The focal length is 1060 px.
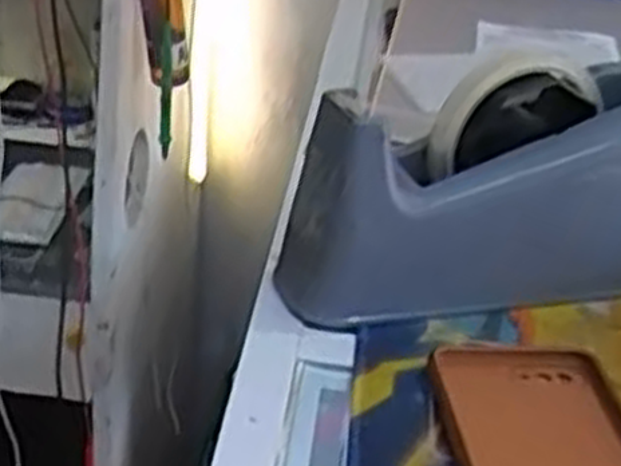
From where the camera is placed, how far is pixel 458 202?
487mm

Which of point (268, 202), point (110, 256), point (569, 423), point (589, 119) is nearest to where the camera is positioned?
point (569, 423)

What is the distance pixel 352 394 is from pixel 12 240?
68.3cm

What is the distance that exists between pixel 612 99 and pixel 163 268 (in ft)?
2.684

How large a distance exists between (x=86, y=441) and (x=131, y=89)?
36.5 cm

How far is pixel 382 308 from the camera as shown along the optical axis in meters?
0.499

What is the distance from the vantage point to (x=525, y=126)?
508mm

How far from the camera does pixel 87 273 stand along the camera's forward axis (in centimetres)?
98.4

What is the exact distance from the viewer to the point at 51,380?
3.370ft

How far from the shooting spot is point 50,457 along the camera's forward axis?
3.516 ft

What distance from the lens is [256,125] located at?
1405 millimetres

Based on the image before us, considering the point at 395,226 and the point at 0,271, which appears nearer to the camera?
the point at 395,226

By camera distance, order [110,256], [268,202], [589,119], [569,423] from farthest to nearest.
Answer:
[268,202] → [110,256] → [589,119] → [569,423]

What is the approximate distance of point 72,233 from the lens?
101.6 centimetres

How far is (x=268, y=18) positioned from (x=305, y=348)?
0.837 metres

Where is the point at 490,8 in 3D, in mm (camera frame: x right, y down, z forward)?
(146, -183, 878)

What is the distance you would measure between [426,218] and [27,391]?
65.9cm

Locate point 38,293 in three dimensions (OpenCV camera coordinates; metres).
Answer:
(-0.261, 0.058, 1.003)

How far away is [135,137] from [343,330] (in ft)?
1.895

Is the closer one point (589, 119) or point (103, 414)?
point (589, 119)

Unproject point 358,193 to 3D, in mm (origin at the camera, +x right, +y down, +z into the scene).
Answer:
(21, -17, 473)

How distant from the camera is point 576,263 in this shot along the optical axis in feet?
1.695

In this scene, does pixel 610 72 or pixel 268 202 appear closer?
pixel 610 72
